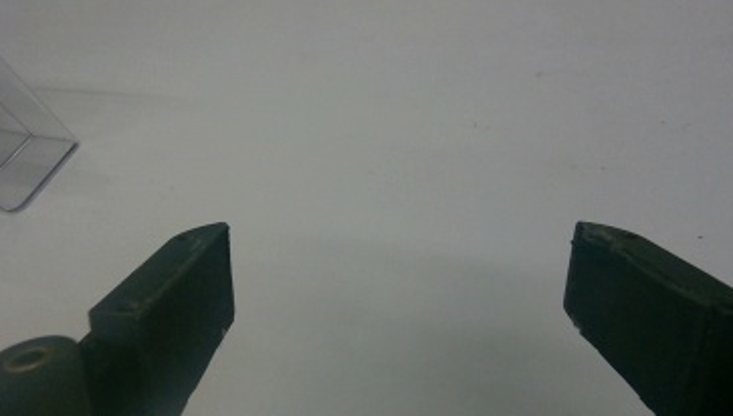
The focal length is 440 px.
So which is further, the surface at column 160, row 221 or the surface at column 360, row 356?
The surface at column 160, row 221

How far is the surface at column 687, row 374 from where the picture was taken, in centimeters?
Roughly 6.8 centimeters

Can you tell me whether the surface at column 67, row 45 or the surface at column 604, row 285 is closer to the camera?
The surface at column 604, row 285

From the camera, how far is the surface at column 485, row 400, in centimeters?
Roughly 14.8 centimeters

Report the depth value at the surface at column 51, row 287. (in centimeters)
Roughly 20.8 centimeters

Please give distance of the surface at column 360, row 356 from the surface at column 485, row 400. (in centimeters)
Roughly 4.7 centimeters

How far apart, point to point, are the surface at column 604, row 285 and the surface at column 687, row 374, in centimeters?
Roughly 2.2 centimeters

I'd like to know the distance between the surface at column 51, row 287 and the surface at column 160, row 221. (in centimeters)
Roughly 5.9 centimeters

